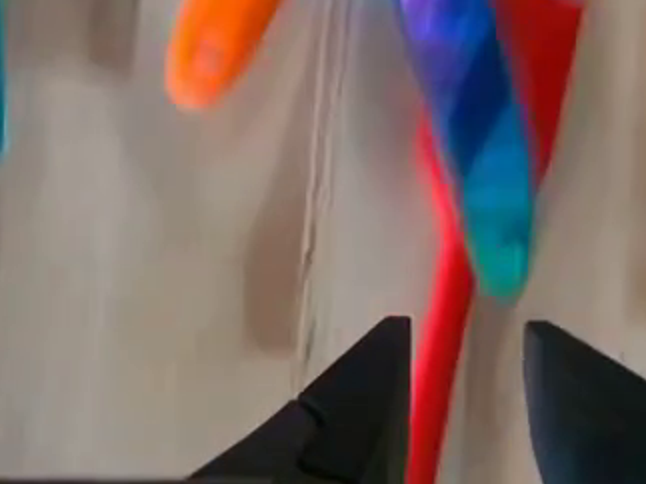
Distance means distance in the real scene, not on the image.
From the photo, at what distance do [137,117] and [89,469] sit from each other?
0.272 ft

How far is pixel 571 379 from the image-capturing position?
78 millimetres

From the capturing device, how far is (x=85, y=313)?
158 mm

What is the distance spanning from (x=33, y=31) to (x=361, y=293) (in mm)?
98

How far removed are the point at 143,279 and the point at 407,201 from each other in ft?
0.22

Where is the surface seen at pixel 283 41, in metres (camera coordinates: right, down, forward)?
(-0.009, -0.050, 0.163)

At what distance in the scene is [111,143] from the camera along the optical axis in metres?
0.16

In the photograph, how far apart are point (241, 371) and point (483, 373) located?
61mm

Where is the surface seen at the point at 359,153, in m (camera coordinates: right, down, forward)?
(0.009, -0.022, 0.163)

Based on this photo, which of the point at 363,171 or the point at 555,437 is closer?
the point at 555,437

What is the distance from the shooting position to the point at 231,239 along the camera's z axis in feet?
0.53

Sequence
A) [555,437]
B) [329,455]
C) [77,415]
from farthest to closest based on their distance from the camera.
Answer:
[77,415] > [555,437] > [329,455]

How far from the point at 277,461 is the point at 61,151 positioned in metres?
0.12

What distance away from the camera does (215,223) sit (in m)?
0.16

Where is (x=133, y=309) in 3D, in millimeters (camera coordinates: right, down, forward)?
(-44, 16, 158)

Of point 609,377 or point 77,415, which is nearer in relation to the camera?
point 609,377

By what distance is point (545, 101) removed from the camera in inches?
6.36

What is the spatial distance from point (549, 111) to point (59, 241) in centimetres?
12.4

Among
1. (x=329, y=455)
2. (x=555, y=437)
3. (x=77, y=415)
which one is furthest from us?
(x=77, y=415)

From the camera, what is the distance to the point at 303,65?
0.16m

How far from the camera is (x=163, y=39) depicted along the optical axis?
0.529 feet

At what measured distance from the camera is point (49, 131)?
0.521 ft

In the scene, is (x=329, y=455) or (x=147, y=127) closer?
(x=329, y=455)
